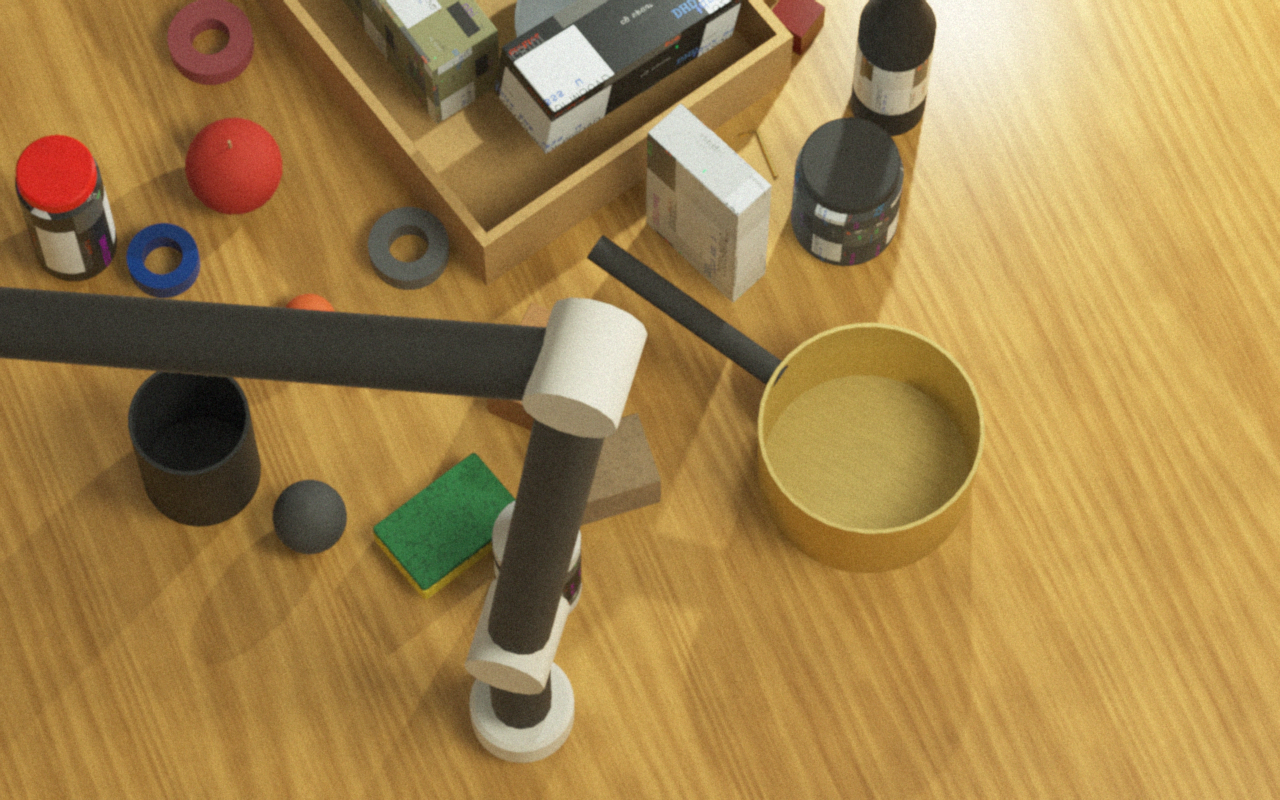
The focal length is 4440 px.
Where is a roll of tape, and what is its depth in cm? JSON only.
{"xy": [408, 226], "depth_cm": 347.4}
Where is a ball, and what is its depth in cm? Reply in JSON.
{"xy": [309, 516], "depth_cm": 334.2}
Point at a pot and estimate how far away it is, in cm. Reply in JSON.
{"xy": [846, 430], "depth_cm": 342.5}
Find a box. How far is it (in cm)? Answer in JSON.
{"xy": [707, 202], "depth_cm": 334.6}
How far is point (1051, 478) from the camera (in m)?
3.42
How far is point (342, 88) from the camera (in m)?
3.49
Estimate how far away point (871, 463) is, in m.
3.42
